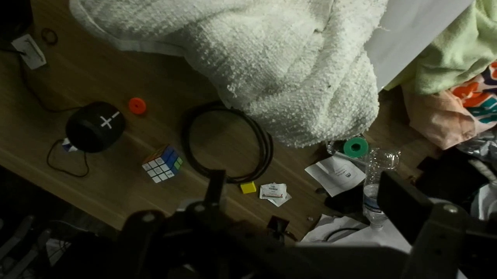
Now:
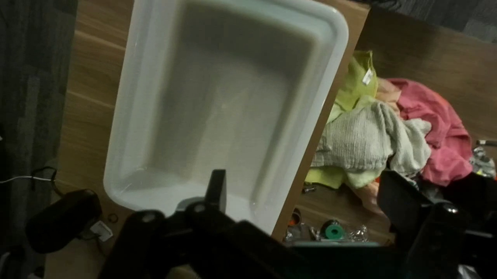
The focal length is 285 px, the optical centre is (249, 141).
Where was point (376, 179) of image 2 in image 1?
[455, 90]
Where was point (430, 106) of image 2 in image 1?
out of view
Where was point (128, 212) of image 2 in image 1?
[74, 35]
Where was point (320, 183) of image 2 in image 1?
hidden
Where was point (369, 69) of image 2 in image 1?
out of view
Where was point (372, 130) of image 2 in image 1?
out of view
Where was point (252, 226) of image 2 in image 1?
on the gripper
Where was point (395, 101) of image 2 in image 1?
out of view
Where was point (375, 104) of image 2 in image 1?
out of view
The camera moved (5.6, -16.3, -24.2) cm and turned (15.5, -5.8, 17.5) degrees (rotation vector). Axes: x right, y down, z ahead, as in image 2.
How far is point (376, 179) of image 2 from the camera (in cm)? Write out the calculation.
Match in image 1: (455, 90)
Lens distortion: small
Corrected for the turn = (455, 90) rotated by (-15.5, 5.8, -17.5) degrees = (477, 99)
Parallax in x = 477 - 376 = 101 px
Pixels from centre = 477 - 249 = 228 px
Depth = (focal length × move right - pixels from centre × move ahead) / parallax = (285 × 5.6 - 228 × (-24.2)) / 101 = (1596 - (-5517.6)) / 101 = 7113.6 / 101 = 70.4 cm
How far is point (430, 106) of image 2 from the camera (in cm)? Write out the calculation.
Match in image 1: out of view, so can't triangulate
Depth ≈ 66.9 cm
